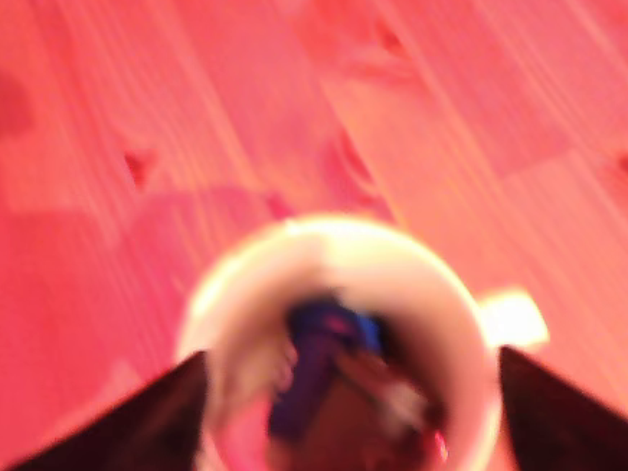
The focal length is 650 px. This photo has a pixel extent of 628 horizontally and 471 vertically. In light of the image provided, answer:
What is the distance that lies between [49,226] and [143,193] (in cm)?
3.8

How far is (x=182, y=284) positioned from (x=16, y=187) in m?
0.08

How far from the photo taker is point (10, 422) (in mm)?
227

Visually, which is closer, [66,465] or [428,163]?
[66,465]

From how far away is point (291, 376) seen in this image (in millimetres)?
201

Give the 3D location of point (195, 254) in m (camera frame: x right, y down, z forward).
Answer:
(-0.047, 0.007, 0.257)

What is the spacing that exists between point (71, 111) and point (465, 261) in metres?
0.18

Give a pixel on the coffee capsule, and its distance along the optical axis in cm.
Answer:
[311, 363], 20.0 cm

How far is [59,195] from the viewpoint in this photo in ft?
0.86

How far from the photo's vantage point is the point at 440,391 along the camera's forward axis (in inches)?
7.51

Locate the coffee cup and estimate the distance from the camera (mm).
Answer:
[342, 378], 200 mm

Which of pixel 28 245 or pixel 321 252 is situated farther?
pixel 28 245

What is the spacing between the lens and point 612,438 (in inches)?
3.48

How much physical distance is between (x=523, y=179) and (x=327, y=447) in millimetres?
154

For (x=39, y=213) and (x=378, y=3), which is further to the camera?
(x=378, y=3)

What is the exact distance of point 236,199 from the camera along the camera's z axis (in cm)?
26.9

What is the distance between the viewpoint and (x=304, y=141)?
28.4 cm

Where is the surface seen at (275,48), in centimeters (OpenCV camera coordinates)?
(-1.8, -8.8, 30.4)

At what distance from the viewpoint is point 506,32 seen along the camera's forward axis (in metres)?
0.32
